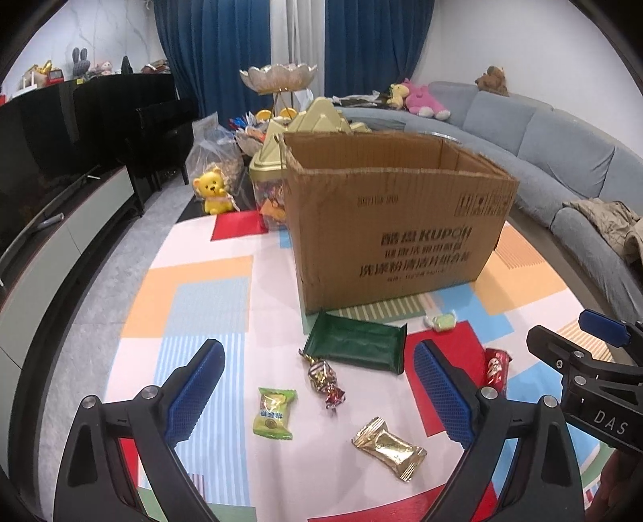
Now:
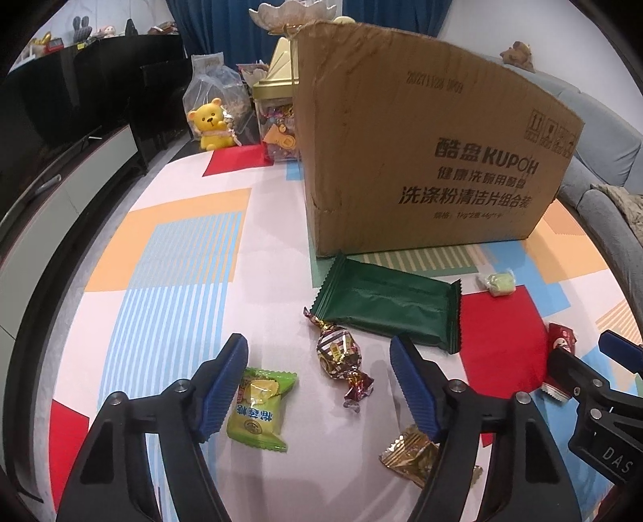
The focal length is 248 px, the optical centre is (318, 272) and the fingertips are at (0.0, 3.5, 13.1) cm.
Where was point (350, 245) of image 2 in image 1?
[328, 304]
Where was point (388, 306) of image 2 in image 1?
[354, 346]
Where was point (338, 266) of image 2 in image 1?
[320, 319]
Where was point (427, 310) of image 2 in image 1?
[381, 346]
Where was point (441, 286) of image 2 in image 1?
[393, 329]
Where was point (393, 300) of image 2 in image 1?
[357, 341]
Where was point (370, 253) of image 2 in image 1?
[343, 308]
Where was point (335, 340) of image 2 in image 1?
[319, 368]
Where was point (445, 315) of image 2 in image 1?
[393, 350]
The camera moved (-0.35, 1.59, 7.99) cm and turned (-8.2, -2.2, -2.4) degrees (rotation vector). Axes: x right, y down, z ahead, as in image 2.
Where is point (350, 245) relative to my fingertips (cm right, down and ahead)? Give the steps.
Match in image 1: (328, 304)
Lens distortion: small
Without the rotation = (328, 304) rotated by (8.2, 2.2, 2.4) degrees = (337, 269)
Parallax in y = 269 - 245 = 24 px
Pixels from centre = 269 - 272 = -3 px
Depth = (focal length * move down - pixels from centre * move ahead) / parallax = (248 * 1.59 - (-3) * 7.99) / 24 = (394.32 - (-23.97)) / 24 = 418.29 / 24 = 17.4 cm
Right of the camera = (x - centre x) * depth / focal length = (350 - 318) * 17.4 / 248 = 2.2 cm
Down from the camera = (y - centre y) * depth / focal length = (245 - 272) * 17.4 / 248 = -1.9 cm
From the fingertips = (right, down, depth) - fingertips = (2.2, -1.9, 17.4) - (0.0, 3.5, 13.1) = (2.2, -5.4, 4.3) cm
Would closing now pinch that exact spot? no
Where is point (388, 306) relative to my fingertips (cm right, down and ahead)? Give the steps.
Match in image 1: (354, 346)
Lens distortion: small
Without the rotation = (354, 346) rotated by (8.2, 2.2, 2.4) degrees = (360, 311)
Parallax in x = 360 - 388 = -28 px
Pixels from centre = 360 - 318 = 42 px
Depth = (focal length * move right - pixels from centre * move ahead) / parallax = (248 * (-0.35) - 42 * 7.99) / (-28) = (-86.8 - 335.58) / (-28) = -422.38 / (-28) = 15.1 cm
Right of the camera ~ 4.4 cm
Down from the camera ~ 2.2 cm
From the fingertips = (right, down, depth) - fingertips = (4.4, 2.2, 15.1) - (0.0, 3.5, 13.1) = (4.4, -1.3, 2.0) cm
Would closing now pinch that exact spot? no
